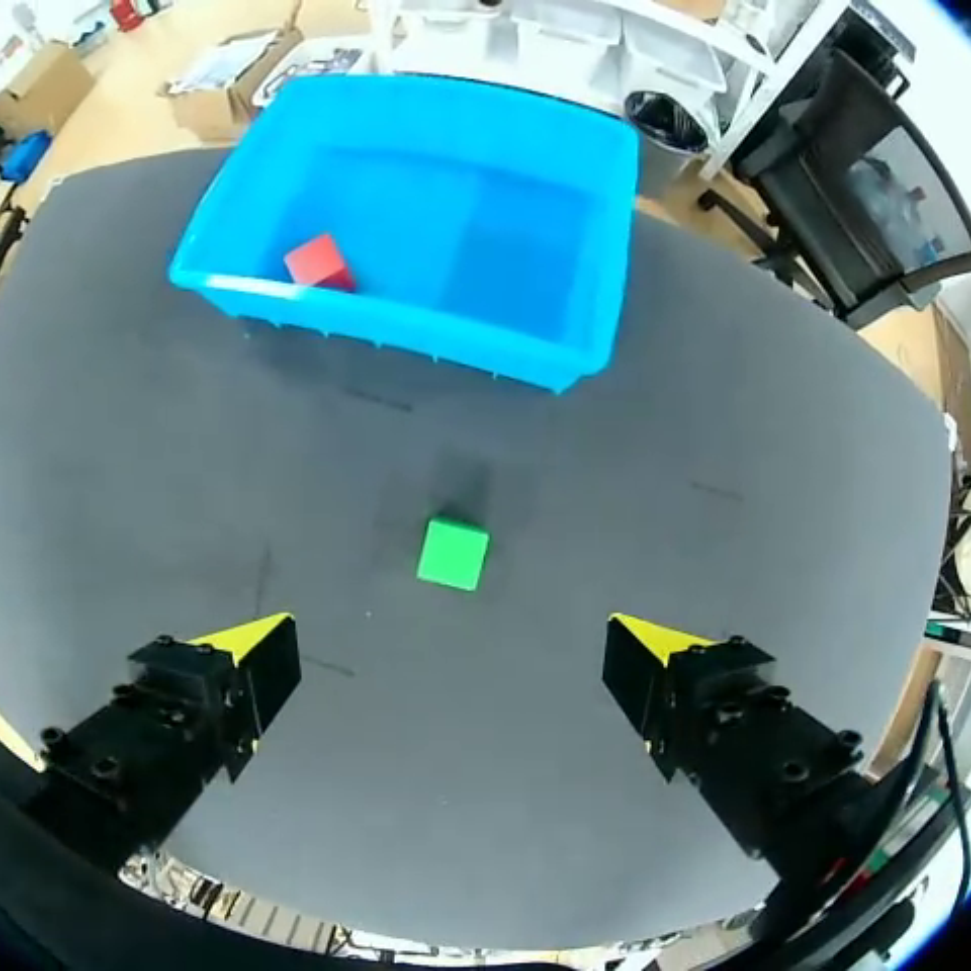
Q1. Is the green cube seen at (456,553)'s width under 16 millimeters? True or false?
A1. false

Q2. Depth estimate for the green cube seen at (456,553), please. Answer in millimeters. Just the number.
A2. 205

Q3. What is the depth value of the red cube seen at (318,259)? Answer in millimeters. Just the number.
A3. 206

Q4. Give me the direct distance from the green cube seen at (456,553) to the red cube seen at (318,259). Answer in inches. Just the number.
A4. 6.9

